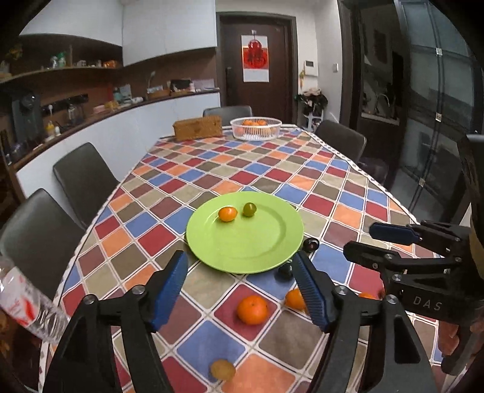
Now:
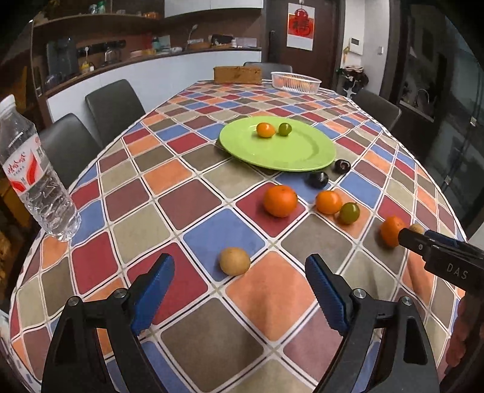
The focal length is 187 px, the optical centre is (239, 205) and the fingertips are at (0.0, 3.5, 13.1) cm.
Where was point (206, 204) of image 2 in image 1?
[188, 318]
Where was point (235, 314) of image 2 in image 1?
out of view
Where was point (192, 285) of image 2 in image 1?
[194, 387]
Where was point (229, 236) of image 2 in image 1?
[214, 349]
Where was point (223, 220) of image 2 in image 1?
[205, 333]
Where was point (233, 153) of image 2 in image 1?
[201, 259]
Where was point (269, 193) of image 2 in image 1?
[241, 308]
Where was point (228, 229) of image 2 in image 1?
[211, 342]
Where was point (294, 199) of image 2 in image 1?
[263, 310]
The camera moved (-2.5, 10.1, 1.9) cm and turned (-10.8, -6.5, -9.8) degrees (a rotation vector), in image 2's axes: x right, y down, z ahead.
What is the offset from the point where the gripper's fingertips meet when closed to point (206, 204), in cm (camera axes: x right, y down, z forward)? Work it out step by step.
Match in image 1: (188, 318)
Lens distortion: too large to triangulate
Depth by eye ≈ 22.8 cm
Right of the camera ≈ -4.2 cm
Down from the camera ≈ -0.1 cm
Offset = (right, down, depth) − fingertips = (-4.2, -0.1, 22.8) − (0.0, 3.5, 13.1) = (-4.2, -3.6, 9.7) cm
Between the fingers? no
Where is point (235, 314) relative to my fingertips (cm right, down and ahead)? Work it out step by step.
Match in image 1: out of view, so can't triangulate
Depth by eye ≈ 14.0 cm
Right of the camera ≈ -0.4 cm
Down from the camera ≈ 9.4 cm
Offset = (right, down, depth) − fingertips = (-0.4, 9.4, 14.0) − (0.0, 3.5, 13.1) = (-0.4, 5.9, 0.9) cm
Between the fingers? no
